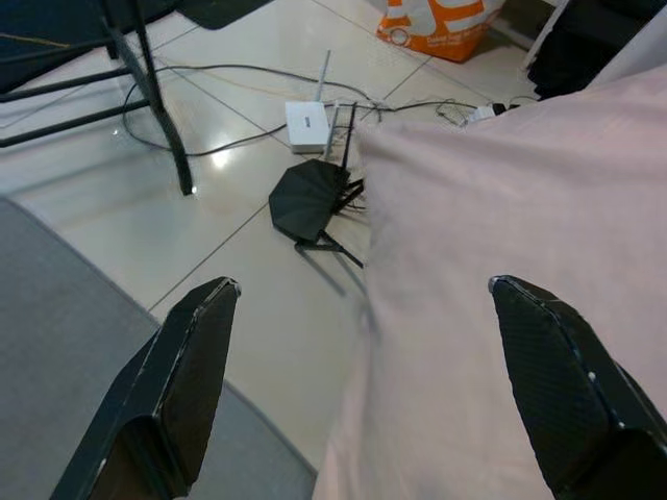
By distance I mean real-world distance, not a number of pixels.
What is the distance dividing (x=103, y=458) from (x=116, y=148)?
1.046 meters

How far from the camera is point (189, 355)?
0.253 ft

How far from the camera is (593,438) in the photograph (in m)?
0.069

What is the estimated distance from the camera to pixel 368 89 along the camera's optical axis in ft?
3.857

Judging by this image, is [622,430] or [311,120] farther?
[311,120]

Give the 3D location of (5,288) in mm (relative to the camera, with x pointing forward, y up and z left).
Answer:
(426, -39, 334)

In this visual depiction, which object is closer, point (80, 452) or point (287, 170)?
point (80, 452)

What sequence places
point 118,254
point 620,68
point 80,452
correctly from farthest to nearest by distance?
1. point 118,254
2. point 620,68
3. point 80,452

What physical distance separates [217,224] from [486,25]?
960 mm

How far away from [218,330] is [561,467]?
7.3 centimetres

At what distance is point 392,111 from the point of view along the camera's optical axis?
114.1 centimetres

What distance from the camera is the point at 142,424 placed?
0.065 meters

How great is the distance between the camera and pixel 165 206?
0.901 meters

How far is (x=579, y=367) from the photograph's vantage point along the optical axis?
7.3 cm

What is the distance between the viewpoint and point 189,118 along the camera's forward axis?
1.035 metres

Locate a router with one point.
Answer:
(314, 199)

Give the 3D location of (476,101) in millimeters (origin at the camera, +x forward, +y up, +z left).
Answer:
(1211, 422, -397)
